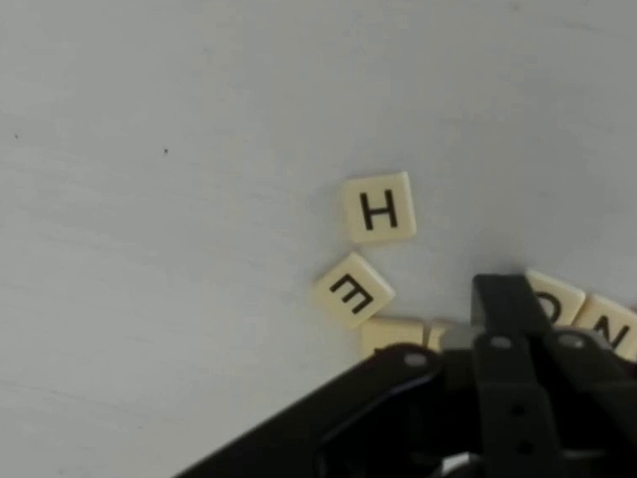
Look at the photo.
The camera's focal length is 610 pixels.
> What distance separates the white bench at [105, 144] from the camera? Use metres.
0.186
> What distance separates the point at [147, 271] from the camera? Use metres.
0.200
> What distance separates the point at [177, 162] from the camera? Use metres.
0.182
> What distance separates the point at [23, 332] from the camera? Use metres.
0.221
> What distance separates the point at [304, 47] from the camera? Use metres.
0.161
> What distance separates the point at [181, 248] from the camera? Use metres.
0.194
